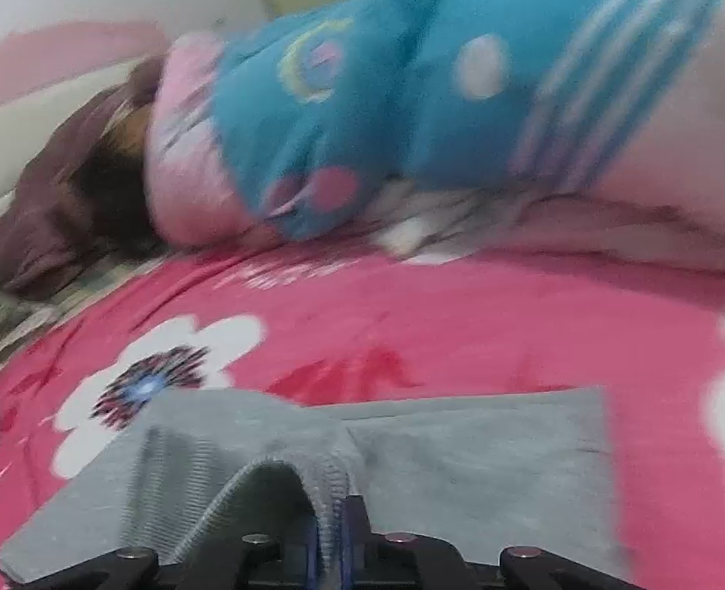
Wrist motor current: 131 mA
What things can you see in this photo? I can see a grey piece of clothing or cloth, a pink floral bed cover, a blue and pink patterned bundle, some dark brownish fabric, and part of a black gripper.
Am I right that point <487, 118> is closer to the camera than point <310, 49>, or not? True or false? true
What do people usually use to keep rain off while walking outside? An umbrella or a raincoat.
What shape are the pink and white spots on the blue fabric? Round or oval.
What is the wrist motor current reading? The wrist motor current reads 131 mA.
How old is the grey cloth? Can't tell from the photo.
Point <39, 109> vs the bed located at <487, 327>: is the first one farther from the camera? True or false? true
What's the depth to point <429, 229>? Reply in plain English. Relative to the camera, point <429, 229> sits at a depth of 643 millimetres.
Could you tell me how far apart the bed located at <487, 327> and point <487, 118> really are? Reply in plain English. distance from the bed located at <487, 327> to point <487, 118> is roughly 183 millimetres
